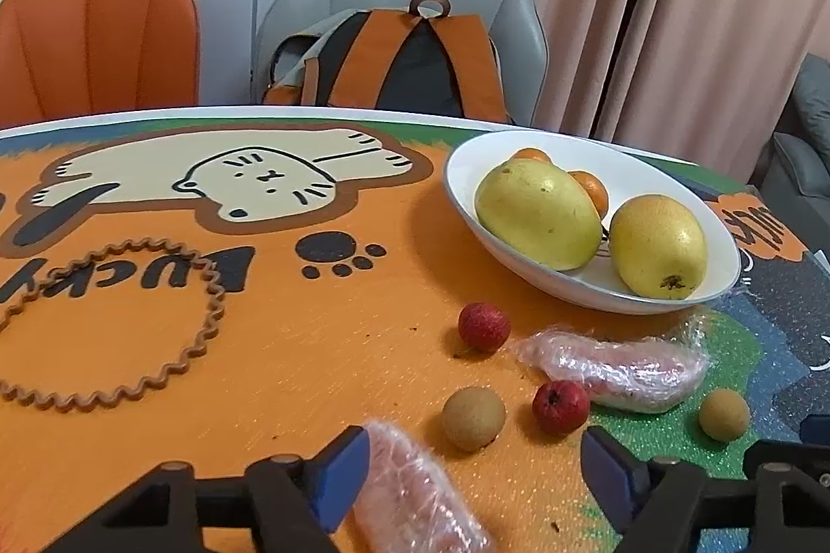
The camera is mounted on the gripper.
farther from lens, the white plate located at [567, 287] or the red fruit located at [559, 406] = the white plate
direct distance the red fruit located at [559, 406]–the backpack located at [378, 59] = 24.6 inches
the red fruit located at [559, 406] width across = 1.0 inches
